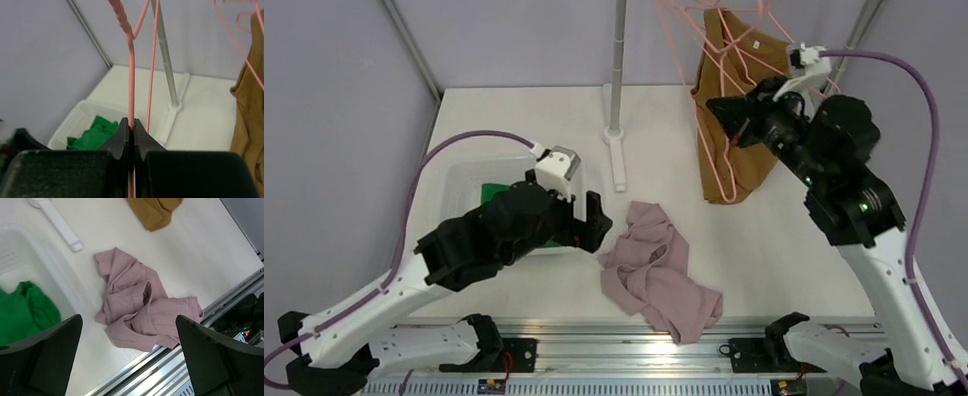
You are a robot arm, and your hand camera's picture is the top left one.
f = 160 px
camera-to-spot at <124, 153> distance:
73 millimeters.
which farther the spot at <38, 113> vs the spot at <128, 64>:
The spot at <128, 64>.
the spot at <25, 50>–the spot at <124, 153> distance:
798 millimeters.
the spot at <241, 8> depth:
455 millimeters.
